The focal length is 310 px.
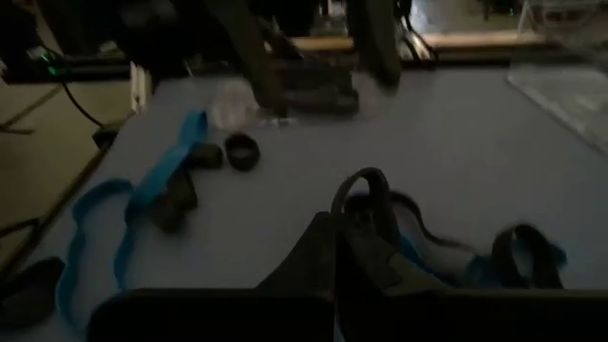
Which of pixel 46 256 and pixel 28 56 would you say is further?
pixel 28 56

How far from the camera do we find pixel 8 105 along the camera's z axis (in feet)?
7.49

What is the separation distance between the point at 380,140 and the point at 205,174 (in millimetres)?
203

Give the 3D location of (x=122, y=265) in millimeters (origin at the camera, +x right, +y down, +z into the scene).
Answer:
(-145, 73, 240)

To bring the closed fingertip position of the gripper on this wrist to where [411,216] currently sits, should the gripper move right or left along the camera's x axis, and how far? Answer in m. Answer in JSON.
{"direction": "right", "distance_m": 0.082}

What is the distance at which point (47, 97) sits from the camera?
7.914 ft

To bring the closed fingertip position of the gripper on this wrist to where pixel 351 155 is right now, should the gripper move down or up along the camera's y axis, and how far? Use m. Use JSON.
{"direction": "up", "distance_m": 0.037}

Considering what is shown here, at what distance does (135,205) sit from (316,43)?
43.0cm

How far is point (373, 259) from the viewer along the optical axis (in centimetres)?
7.0

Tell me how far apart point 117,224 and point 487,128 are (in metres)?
0.42

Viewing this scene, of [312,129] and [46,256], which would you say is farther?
[312,129]

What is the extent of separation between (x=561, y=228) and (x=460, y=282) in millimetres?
126

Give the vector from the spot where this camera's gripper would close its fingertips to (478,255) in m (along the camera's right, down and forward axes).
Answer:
(0.114, 0.042, 0.115)

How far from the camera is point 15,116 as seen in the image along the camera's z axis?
219.0 centimetres

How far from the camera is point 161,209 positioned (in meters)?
0.27

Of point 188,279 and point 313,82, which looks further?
point 313,82

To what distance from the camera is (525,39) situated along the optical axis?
0.47 meters

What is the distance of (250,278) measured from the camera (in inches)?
9.20

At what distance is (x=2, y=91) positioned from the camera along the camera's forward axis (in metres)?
2.44

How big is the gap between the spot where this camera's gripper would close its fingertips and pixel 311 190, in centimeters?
19.6

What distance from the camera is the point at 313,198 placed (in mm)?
297

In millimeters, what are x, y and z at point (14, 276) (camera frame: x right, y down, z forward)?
(-213, 76, 223)

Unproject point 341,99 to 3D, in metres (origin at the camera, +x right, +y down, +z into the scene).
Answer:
(0.046, -0.097, 0.413)

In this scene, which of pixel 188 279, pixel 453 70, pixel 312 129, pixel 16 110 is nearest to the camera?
pixel 188 279

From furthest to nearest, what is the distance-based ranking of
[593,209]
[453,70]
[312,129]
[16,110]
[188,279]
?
[16,110] > [453,70] > [312,129] > [593,209] > [188,279]

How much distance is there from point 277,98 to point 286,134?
0.27 meters

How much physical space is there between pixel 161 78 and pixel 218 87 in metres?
0.11
